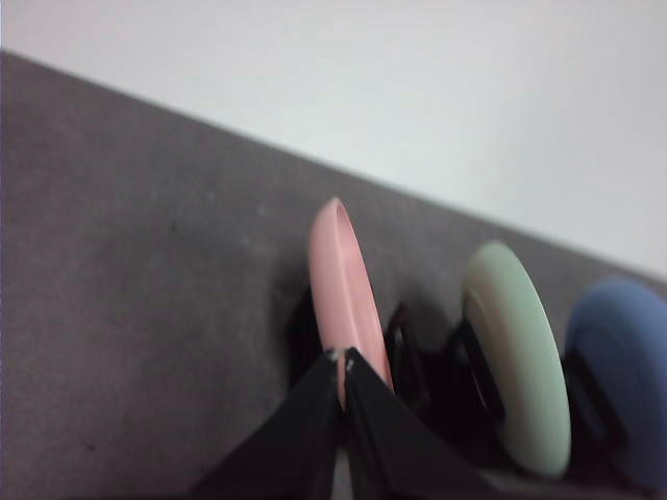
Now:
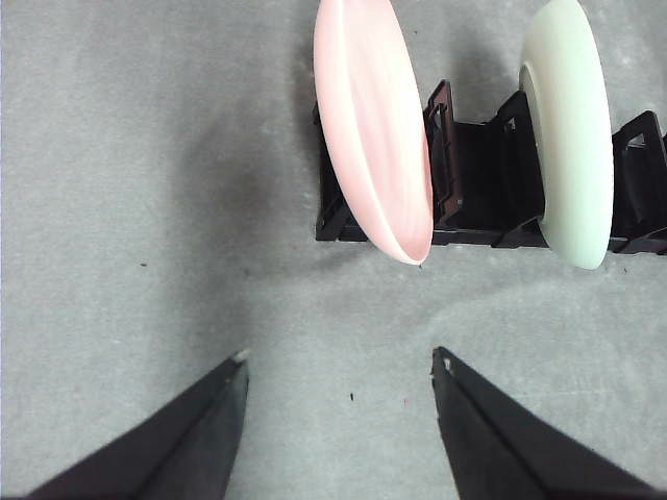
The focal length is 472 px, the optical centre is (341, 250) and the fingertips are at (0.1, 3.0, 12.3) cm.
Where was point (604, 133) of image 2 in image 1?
[551, 341]
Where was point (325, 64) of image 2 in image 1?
[322, 256]
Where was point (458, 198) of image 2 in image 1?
[425, 393]
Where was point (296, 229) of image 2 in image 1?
[258, 426]
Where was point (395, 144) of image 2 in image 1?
[364, 344]
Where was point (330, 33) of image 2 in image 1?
[329, 235]
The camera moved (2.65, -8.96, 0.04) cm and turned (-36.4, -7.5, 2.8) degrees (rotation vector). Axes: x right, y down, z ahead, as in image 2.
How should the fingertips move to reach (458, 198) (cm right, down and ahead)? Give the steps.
Match in image 1: (425, 393)
Lens distortion: small
Without the rotation = (425, 393) rotated by (36.4, 7.5, -2.8) degrees = (494, 75)
Disparity in y = 75 - 198 = -123 px
Pixels from centre = 75 - 250 = -175 px
Depth = (focal length * move down - pixels from centre * move ahead) / disparity = (472 * (-8.96) - (-175) * 0.04) / (-123) = (-4229.12 - (-7)) / (-123) = -4222.12 / (-123) = 34.3 cm
Right of the camera = (x - centre x) * depth / focal length = (458 - 341) * 34.3 / 472 = 8.5 cm
Down from the camera = (y - centre y) * depth / focal length = (198 - 250) * 34.3 / 472 = -3.8 cm
Offset = (right, down, depth) - fingertips = (8.5, -3.8, 34.3) - (0.1, 3.0, 12.3) = (8.4, -6.8, 22.0) cm
Would the fingertips close on that exact spot? no
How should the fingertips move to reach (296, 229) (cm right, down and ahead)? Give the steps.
Match in image 1: (258, 426)
Lens distortion: small
Without the rotation = (258, 426) rotated by (36.4, 7.5, -2.8) degrees = (325, 117)
Disparity in y = 117 - 229 = -112 px
Pixels from centre = 117 - 250 = -133 px
Depth = (focal length * move down - pixels from centre * move ahead) / disparity = (472 * (-8.96) - (-133) * 0.04) / (-112) = (-4229.12 - (-5.32)) / (-112) = -4223.8 / (-112) = 37.7 cm
Right of the camera = (x - centre x) * depth / focal length = (296 - 341) * 37.7 / 472 = -3.6 cm
Down from the camera = (y - centre y) * depth / focal length = (229 - 250) * 37.7 / 472 = -1.7 cm
Offset = (right, down, depth) - fingertips = (-3.6, -1.7, 37.7) - (0.1, 3.0, 12.3) = (-3.7, -4.7, 25.4) cm
Would the fingertips close on that exact spot? no
